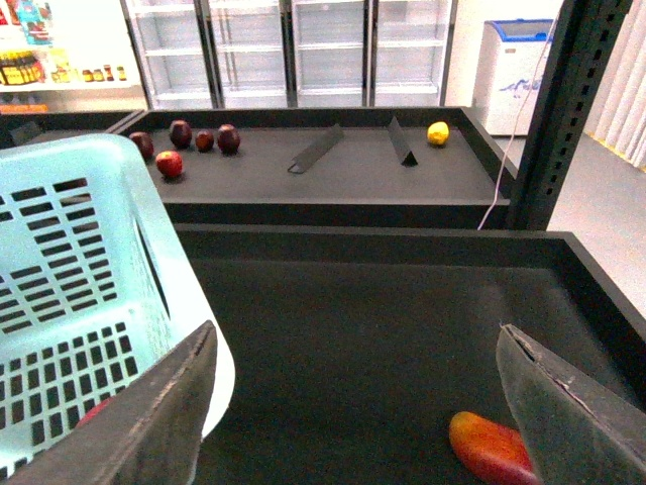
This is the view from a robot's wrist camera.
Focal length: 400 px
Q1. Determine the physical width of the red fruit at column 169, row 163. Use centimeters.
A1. Best guess: 7.1 centimeters.

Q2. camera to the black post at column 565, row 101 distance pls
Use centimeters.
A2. I'd say 63.3 centimeters.

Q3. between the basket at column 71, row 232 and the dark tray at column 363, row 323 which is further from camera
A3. Probably the dark tray.

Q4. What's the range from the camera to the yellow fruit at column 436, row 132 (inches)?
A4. About 49.7 inches.

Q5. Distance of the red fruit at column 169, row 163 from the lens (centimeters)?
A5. 110.2 centimeters.

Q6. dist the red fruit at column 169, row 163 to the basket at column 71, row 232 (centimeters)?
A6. I'd say 78.8 centimeters.

